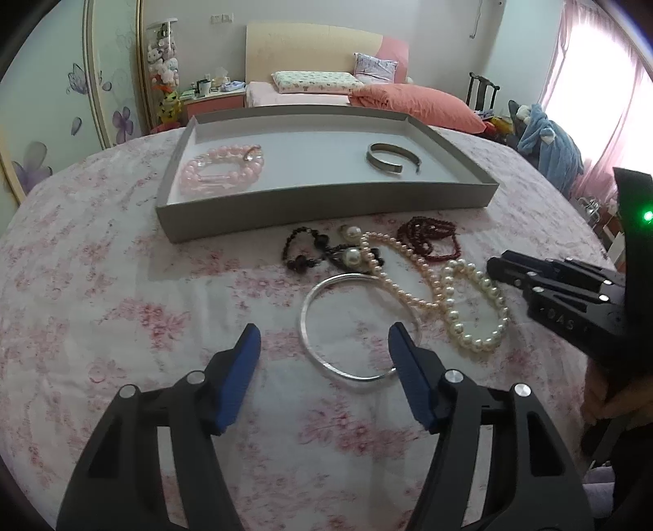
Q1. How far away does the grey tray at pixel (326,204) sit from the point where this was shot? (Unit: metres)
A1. roughly 0.177 meters

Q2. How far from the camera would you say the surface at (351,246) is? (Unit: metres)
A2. roughly 0.168 meters

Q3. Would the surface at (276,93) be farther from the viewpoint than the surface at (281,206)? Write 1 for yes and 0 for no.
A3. 1

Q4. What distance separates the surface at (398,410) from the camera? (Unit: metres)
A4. roughly 0.111 meters

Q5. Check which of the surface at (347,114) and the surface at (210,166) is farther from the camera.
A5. the surface at (347,114)

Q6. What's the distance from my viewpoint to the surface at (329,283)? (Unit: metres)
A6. roughly 0.155 meters

